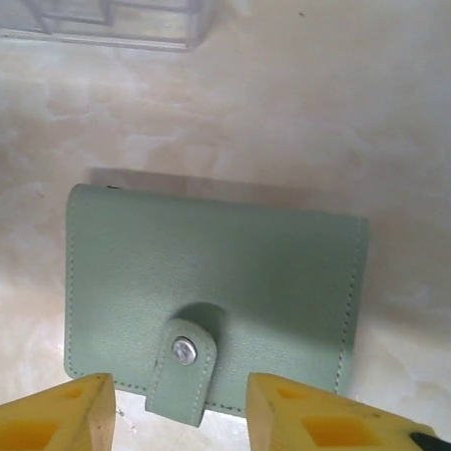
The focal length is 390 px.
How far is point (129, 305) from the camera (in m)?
0.14
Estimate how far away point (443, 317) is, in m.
0.13
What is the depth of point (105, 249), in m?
0.14
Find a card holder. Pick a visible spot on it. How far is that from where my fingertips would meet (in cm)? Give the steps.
Where the fingertips would meet: pixel (181, 392), depth: about 9.3 cm
Card holder: pixel (209, 278), depth: about 13.3 cm
Ahead = object depth - fingertip depth = 13.3 - 9.3 = 4.0 cm
Right of the fingertips: about 1.0 cm
Down from the fingertips: about -2.3 cm
Straight-line distance = sqrt(ahead^2 + right^2 + down^2) = sqrt(4.0^2 + 1.0^2 + (-2.3)^2) = 4.7 cm
